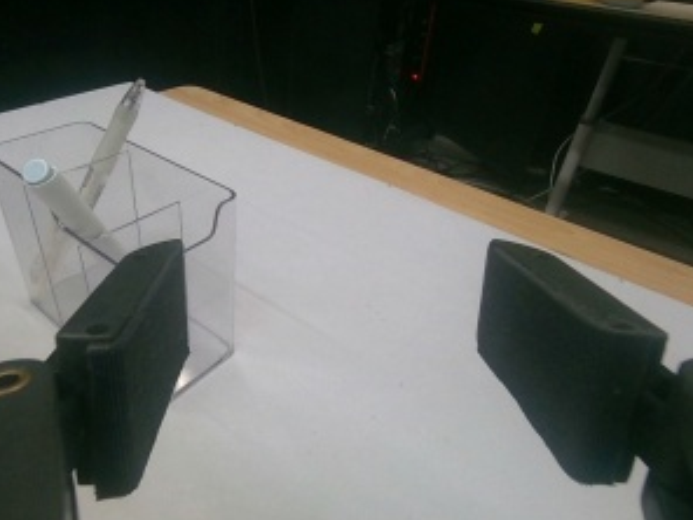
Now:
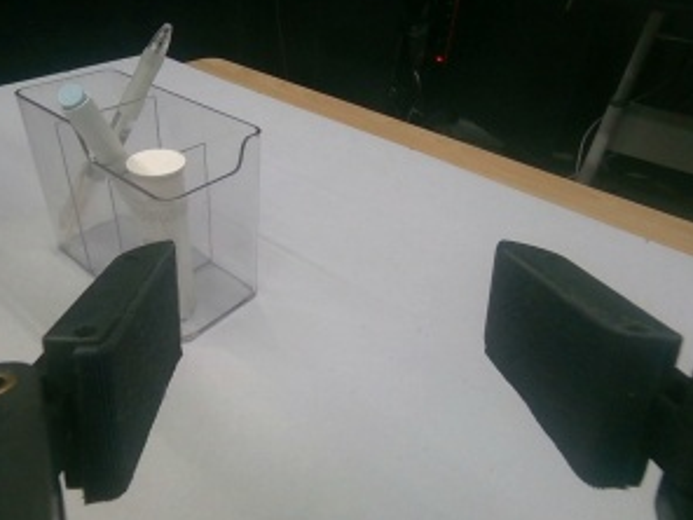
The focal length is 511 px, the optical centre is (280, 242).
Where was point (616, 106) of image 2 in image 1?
[587, 124]
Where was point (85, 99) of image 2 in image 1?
[51, 175]
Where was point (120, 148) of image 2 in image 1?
[90, 212]
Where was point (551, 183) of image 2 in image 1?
[526, 218]
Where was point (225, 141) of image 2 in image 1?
[201, 202]
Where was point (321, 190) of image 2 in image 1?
[300, 232]
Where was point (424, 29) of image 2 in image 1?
[400, 47]
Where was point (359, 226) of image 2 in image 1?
[338, 270]
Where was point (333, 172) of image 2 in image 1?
[311, 211]
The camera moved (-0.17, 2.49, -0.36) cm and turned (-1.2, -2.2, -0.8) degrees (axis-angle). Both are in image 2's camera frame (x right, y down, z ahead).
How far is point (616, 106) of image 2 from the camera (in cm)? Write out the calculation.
Same point in image 1: (587, 124)
Lens distortion: small
Without the rotation = (587, 124) rotated by (1.2, 2.2, 0.8) degrees = (618, 114)
Shift in y = 114 - 106 = 8 px, too small to triangulate
Estimated depth ≈ 142.9 cm
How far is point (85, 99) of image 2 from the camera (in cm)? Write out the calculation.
Same point in image 1: (51, 175)
Lens distortion: small
Without the rotation = (51, 175) rotated by (1.2, 2.2, 0.8) degrees = (75, 162)
Shift in y = 162 - 99 = 63 px
Pixels from centre = 162 - 242 = -80 px
Depth = (focal length * move down - pixels from centre * move ahead) / shift = (511 * 2.49 - (-80) * (-0.36)) / 63 = (1272.39 - 28.8) / 63 = 1243.59 / 63 = 19.7 cm
